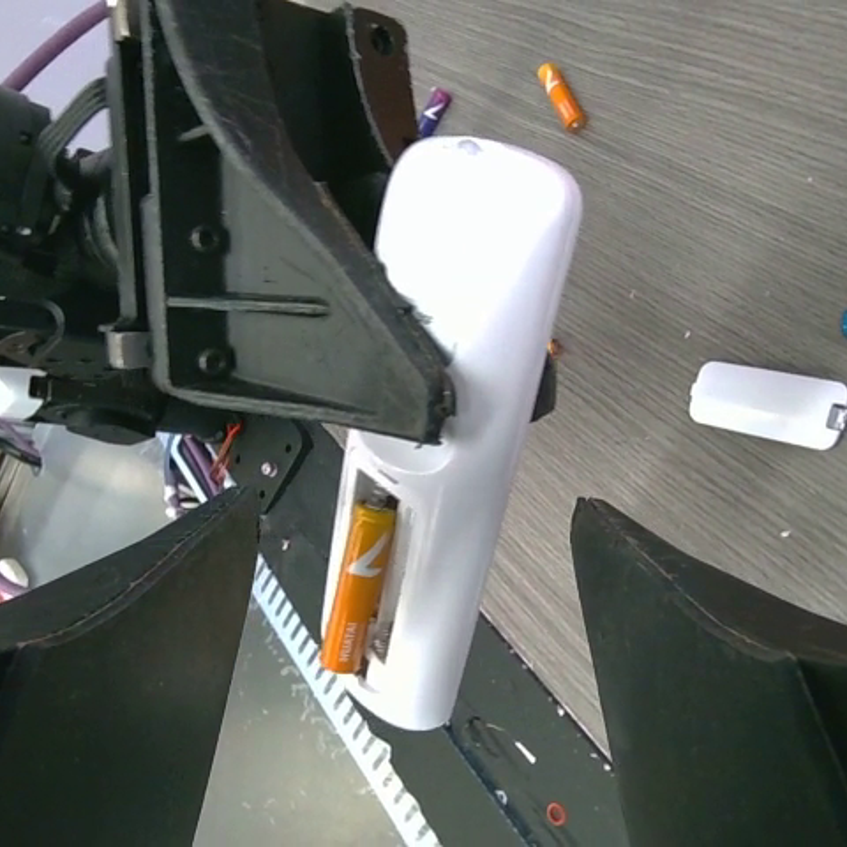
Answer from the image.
[request] Along whichever side is longest, how long is the orange battery located at [374, 519]? Measure in centimeters. Tell me briefly.
[reply] Best guess, 4.4 cm.
[request] What would you say the width of the orange battery located at [374, 519] is? Measure in centimeters. Tell me briefly.
[reply] Looks like 1.0 cm.
